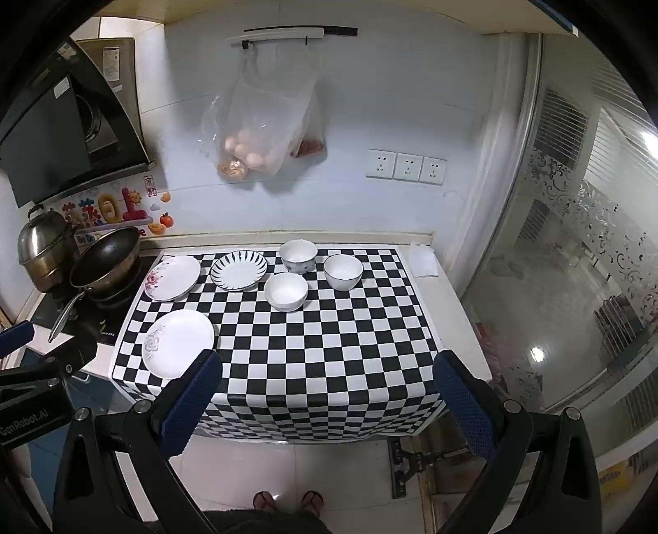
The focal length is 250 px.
[request] From the camera's viewpoint, is the spot at pixel (174, 146) closer in than the spot at pixel (194, 407)? Yes or no?
[reply] No
[request] please estimate depth for the spot at pixel (137, 359)
[inches] Use a full sentence.
[reply] As far as I can tell, the spot at pixel (137, 359) is 19.5 inches from the camera.
[request] Quick one: depth of the spot at pixel (306, 375)? [inches] Use a full sentence.
[reply] The spot at pixel (306, 375) is at a depth of 20.5 inches.
[request] Report the depth value at the spot at pixel (465, 173). [inches] Use a full sentence.
[reply] In camera coordinates, the spot at pixel (465, 173) has a depth of 28.0 inches.
[request] Please compute the straight-line distance between the spot at pixel (194, 407) and the spot at pixel (352, 333). [inches] Use a full sentence.
[reply] The Euclidean distance from the spot at pixel (194, 407) to the spot at pixel (352, 333) measures 21.5 inches.
[request] What distance is the spot at pixel (352, 333) from the camera at? [inches] Use a full sentence.
[reply] In camera coordinates, the spot at pixel (352, 333) has a depth of 24.0 inches.
